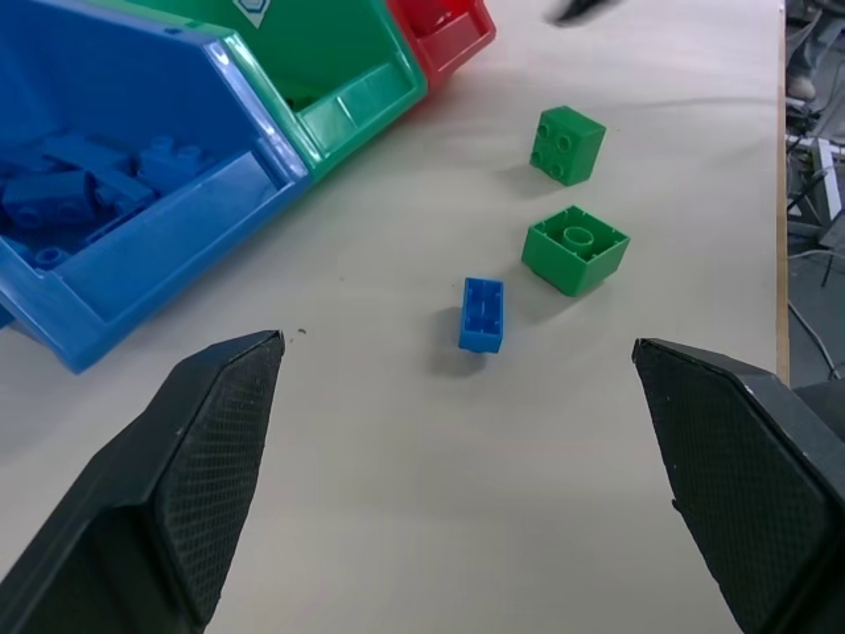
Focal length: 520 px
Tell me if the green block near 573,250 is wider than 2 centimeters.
yep
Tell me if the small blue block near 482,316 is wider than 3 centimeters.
nope
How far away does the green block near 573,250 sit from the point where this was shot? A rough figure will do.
That's 21 centimeters.
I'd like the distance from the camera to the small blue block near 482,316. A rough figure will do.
I'd estimate 19 centimeters.
